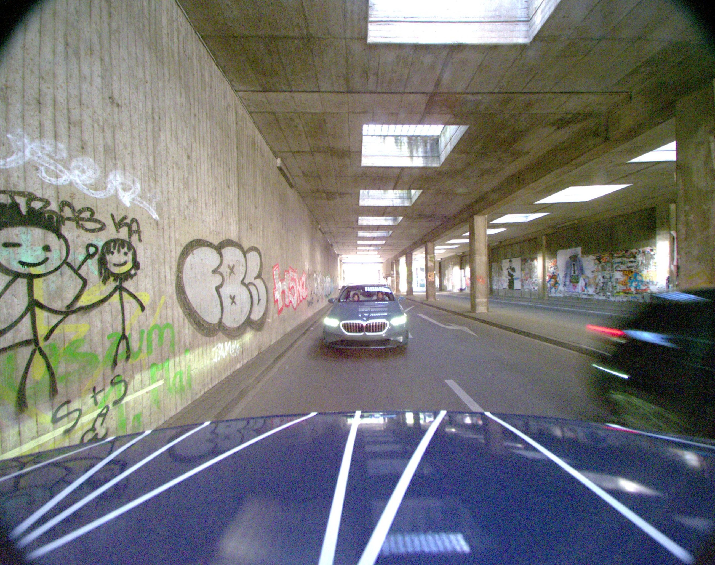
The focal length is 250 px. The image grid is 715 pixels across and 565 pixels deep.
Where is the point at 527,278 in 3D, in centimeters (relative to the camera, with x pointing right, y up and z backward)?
(1323, 55, -1973)

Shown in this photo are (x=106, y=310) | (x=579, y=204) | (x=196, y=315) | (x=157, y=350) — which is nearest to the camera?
(x=106, y=310)

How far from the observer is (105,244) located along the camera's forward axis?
2.14m

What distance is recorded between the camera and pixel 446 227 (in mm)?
13663

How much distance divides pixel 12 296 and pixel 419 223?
13824 mm

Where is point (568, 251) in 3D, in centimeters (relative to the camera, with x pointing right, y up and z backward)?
(1318, 211, -1578)

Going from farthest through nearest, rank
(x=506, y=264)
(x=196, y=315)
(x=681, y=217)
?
(x=506, y=264) > (x=681, y=217) > (x=196, y=315)

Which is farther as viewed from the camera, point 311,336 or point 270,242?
point 311,336

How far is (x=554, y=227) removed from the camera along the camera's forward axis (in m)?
16.6

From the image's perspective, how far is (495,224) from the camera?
14.8 metres

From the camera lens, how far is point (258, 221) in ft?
18.1

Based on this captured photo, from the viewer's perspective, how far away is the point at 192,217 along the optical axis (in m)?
3.27

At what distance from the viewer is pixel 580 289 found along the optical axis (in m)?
15.0

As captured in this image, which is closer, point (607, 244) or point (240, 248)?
point (240, 248)

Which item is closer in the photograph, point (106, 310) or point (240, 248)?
point (106, 310)

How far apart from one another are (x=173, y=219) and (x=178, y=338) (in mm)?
1409

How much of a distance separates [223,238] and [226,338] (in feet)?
5.31

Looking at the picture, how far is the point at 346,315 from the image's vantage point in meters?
5.67

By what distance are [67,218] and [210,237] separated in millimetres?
1780

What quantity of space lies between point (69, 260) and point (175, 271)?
1.06m

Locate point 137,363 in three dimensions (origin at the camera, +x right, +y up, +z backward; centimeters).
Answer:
(-215, -76, -244)

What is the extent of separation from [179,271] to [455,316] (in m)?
10.4

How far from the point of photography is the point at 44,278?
5.62 feet
